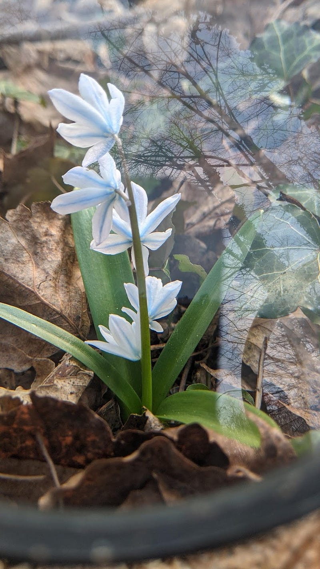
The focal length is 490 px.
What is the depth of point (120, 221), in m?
0.16
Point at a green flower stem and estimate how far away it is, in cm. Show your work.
Position in the image: (142, 287)
Endpoints: (114, 134), (151, 410)
Apparent size = √((151 - 114)² + (410 - 134)²) = 278 px
Actual size ≈ 9.0 cm
Depth = focal length · actual size / apparent size = 490 · 9.0 / 278 = 15.9 cm
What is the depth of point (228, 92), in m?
0.19
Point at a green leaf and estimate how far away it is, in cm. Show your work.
Position in the image: (200, 311)
Endpoints: (154, 408), (257, 214)
Apparent size = √((257 - 154)² + (408 - 214)²) = 220 px
Actual size ≈ 8.3 cm
Depth = focal length · actual size / apparent size = 490 · 8.3 / 220 = 18.5 cm
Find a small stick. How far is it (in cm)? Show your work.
Position in the image: (260, 375)
Endpoints: (257, 408), (266, 336)
Apparent size = √((266 - 257)² + (408 - 336)²) = 73 px
Actual size ≈ 2.4 cm
Depth = focal length · actual size / apparent size = 490 · 2.4 / 73 = 16.1 cm
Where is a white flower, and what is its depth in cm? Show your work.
Position in the image: (89, 116)
Endpoints: (81, 73), (99, 157)
Apparent size = √((99 - 81)² + (157 - 73)²) = 86 px
Actual size ≈ 2.5 cm
Depth = focal length · actual size / apparent size = 490 · 2.5 / 86 = 14.2 cm
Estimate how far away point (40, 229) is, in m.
0.23
